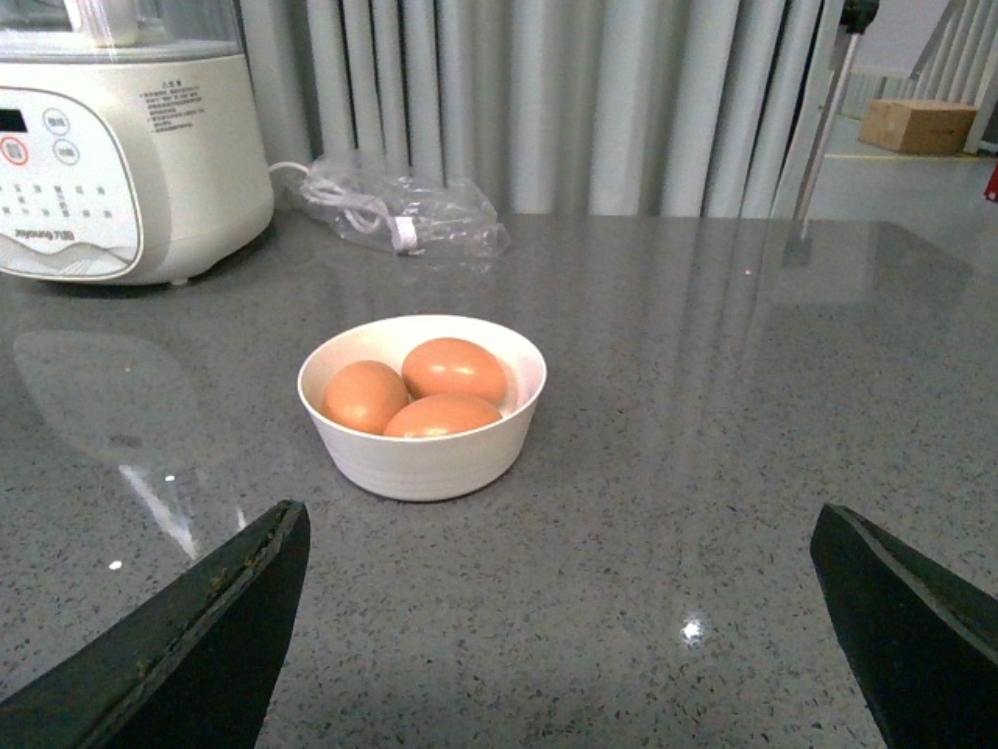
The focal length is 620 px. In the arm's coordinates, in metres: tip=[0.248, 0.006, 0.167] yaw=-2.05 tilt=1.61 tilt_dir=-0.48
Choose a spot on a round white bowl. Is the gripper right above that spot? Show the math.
Round white bowl: at (428, 468)
Where the gripper would land: below the image
Error right in the image ≈ -0.042 m
Error up in the image ≈ 0.138 m
Image right, in the arm's axes = (cos(yaw), sin(yaw)) = (cos(-2.05), sin(-2.05)) = (-0.461, -0.887)
Image up, in the arm's axes = (-sin(yaw), cos(yaw)) = (0.887, -0.461)
Move = error right · image right + error up · image up = -0.042 · (-0.461, -0.887) + 0.138 · (0.887, -0.461) = (0.142, -0.026) m
Goal = tip + move = (0.248, 0.006) + (0.142, -0.026) = (0.390, -0.020) m
Length of the move = √(0.142² + (-0.026)²) = 0.144 m
Lined up (within 0.02 m)? 0.144 ≥ 0.02, so no
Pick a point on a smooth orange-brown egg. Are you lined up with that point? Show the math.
Smooth orange-brown egg: at (365, 394)
Where the gripper would land: below the image
Error right in the image ≈ -0.075 m
Error up in the image ≈ 0.179 m
Image right, in the arm's axes = (cos(yaw), sin(yaw)) = (cos(-2.05), sin(-2.05)) = (-0.461, -0.887)
Image up, in the arm's axes = (-sin(yaw), cos(yaw)) = (0.887, -0.461)
Move = error right · image right + error up · image up = -0.075 · (-0.461, -0.887) + 0.179 · (0.887, -0.461) = (0.193, -0.016) m
Goal = tip + move = (0.248, 0.006) + (0.193, -0.016) = (0.441, -0.010) m
Length of the move = √(0.193² + (-0.016)²) = 0.194 m
Lined up (within 0.02 m)? 0.194 ≥ 0.02, so no
